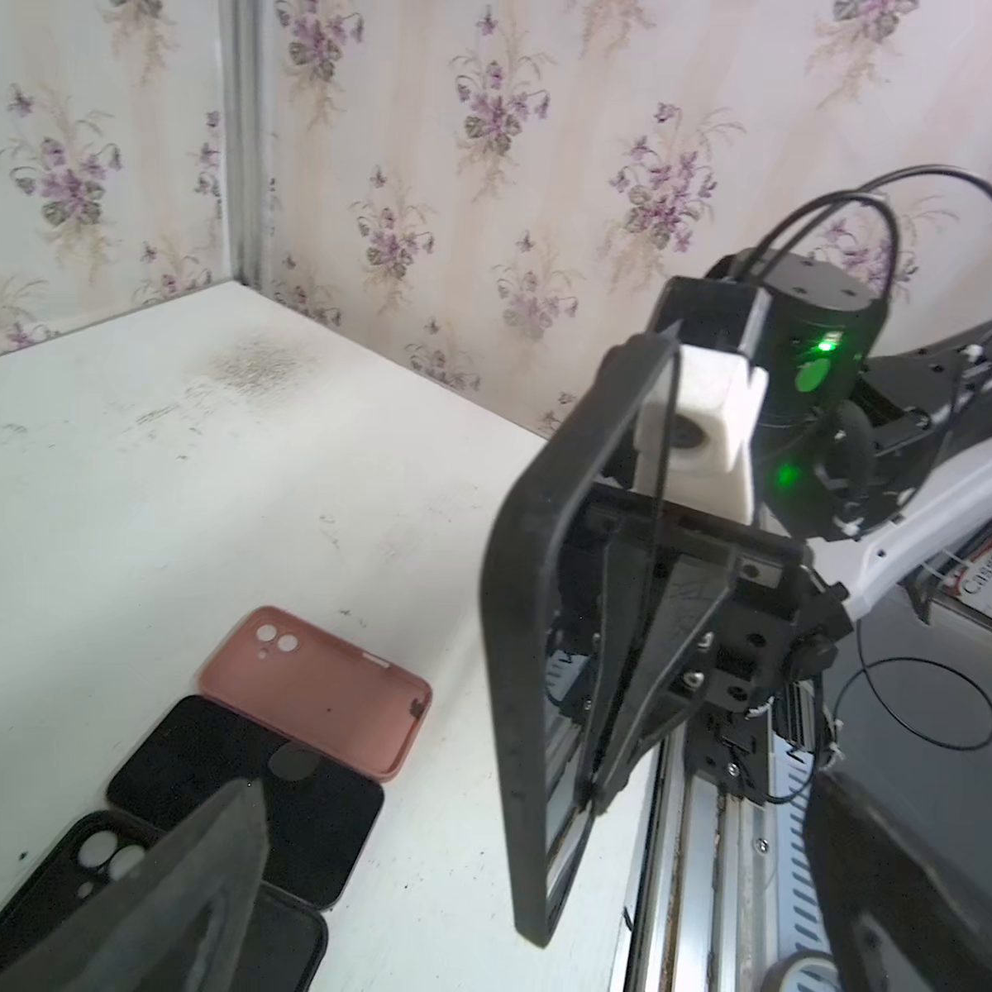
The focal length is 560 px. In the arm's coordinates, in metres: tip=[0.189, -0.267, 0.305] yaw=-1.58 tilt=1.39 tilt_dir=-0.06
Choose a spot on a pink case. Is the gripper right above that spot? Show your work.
Pink case: at (317, 687)
Spot straight below the gripper: below the image
Gap right in the image ≈ -0.087 m
Gap up in the image ≈ 0.195 m
Image right, in the arm's axes = (cos(yaw), sin(yaw)) = (cos(-1.58), sin(-1.58)) = (-0.009, -1.000)
Image up, in the arm's axes = (-sin(yaw), cos(yaw)) = (1.000, -0.009)
Move = gap right × image right + gap up × image up = -0.087 × (-0.009, -1.000) + 0.195 × (1.000, -0.009) = (0.196, 0.085) m
Target = tip + move = (0.189, -0.267) + (0.196, 0.085) = (0.385, -0.182) m
Length of the move = √(0.196² + 0.085²) = 0.214 m
Lined up (within 0.02 m)? 0.214 ≥ 0.02, so no
